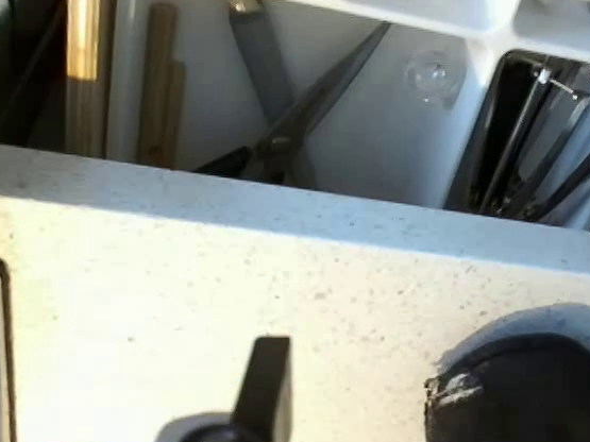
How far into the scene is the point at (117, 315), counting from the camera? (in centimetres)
around 35.1 centimetres
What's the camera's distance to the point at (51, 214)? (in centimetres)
around 31.8 centimetres
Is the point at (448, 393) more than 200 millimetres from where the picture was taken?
yes
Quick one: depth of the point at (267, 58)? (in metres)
around 0.436 metres
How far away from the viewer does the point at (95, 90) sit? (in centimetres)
around 36.5 centimetres
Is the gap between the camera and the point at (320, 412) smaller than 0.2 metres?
no
